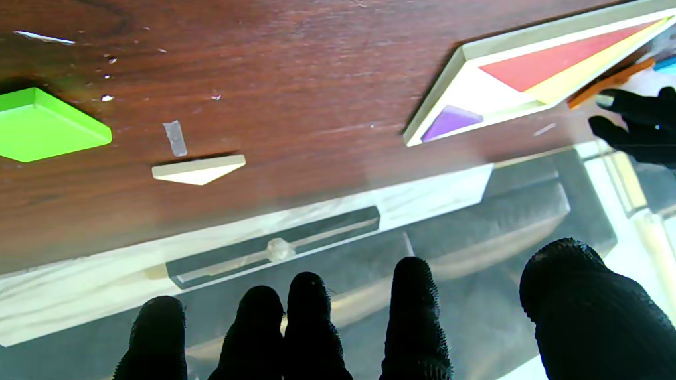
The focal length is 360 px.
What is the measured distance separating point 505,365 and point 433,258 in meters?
0.25

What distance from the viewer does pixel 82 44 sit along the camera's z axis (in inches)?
5.11

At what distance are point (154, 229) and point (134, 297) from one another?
13.1 cm

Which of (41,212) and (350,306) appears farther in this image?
(350,306)

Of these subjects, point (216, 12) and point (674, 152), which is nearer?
point (216, 12)

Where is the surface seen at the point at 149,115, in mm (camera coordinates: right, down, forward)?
(-104, -41, 193)

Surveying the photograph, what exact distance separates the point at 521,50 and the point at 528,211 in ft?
2.30

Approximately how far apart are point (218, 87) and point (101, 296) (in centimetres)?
47.4

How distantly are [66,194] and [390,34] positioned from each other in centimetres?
26.1

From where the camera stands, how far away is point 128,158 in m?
0.24

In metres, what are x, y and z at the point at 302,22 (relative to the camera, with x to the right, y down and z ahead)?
(-0.016, -0.074, 0.159)

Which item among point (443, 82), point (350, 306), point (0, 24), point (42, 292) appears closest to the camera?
point (0, 24)

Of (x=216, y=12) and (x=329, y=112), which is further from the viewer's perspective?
(x=329, y=112)

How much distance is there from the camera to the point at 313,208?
2.150 ft

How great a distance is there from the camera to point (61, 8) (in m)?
0.11

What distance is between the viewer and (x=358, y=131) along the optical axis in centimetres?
32.9

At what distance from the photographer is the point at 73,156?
210 mm

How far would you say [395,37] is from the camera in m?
0.20

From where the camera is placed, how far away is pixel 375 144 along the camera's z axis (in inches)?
15.23

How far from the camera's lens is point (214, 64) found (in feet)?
0.55

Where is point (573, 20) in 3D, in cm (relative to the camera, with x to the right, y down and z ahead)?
(14.4, -10.4, 23.1)

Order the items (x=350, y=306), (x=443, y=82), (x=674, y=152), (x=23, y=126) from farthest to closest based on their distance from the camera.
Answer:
(x=350, y=306)
(x=674, y=152)
(x=443, y=82)
(x=23, y=126)

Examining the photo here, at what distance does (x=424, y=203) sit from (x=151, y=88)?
64.0 centimetres
